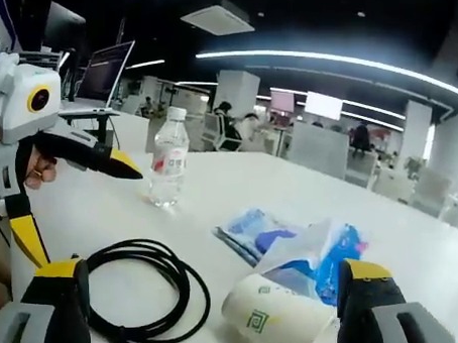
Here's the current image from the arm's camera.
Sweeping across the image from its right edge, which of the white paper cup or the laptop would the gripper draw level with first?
the white paper cup

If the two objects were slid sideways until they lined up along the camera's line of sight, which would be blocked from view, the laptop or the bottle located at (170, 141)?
the laptop

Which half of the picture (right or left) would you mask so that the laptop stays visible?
right

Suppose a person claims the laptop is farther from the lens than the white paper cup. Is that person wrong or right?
right

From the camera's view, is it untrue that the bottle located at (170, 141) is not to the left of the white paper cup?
yes

